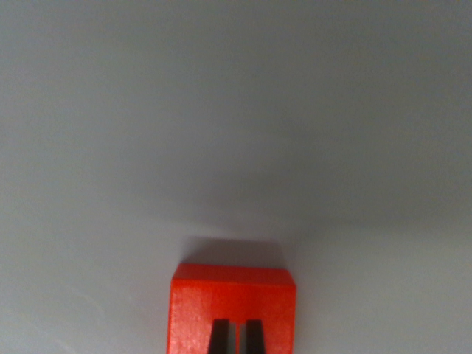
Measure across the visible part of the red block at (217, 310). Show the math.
Physical size ≈ 4.4 cm
Edges: (169, 308), (294, 314)
Apparent size = √((294 − 169)² + (314 − 308)²) = 125 px
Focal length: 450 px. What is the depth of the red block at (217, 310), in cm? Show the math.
Depth = focal length × physical size ÷ apparent size = 450 × 4.4 ÷ 125 = 15.8 cm
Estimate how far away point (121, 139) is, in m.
0.172
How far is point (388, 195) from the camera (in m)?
0.176
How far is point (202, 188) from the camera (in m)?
0.174
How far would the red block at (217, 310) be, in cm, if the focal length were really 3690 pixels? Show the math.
Depth = focal length × physical size ÷ apparent size = 3690 × 4.4 ÷ 125 = 129.9 cm
